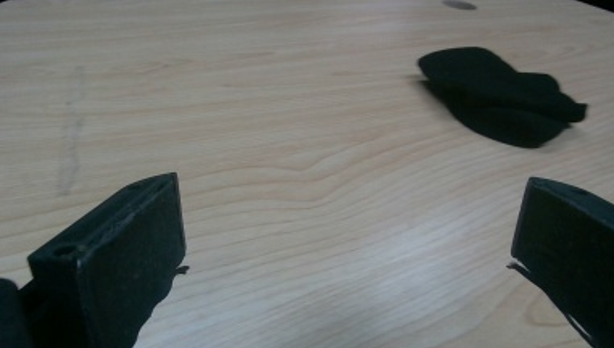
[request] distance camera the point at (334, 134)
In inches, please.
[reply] 9.1in
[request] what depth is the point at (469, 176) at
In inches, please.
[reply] 8.1in
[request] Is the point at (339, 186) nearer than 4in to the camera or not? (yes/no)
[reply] no
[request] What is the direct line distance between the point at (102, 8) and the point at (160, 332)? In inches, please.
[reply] 15.2in
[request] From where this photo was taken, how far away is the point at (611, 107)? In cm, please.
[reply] 28.9cm
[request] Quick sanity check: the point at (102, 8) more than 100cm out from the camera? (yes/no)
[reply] no
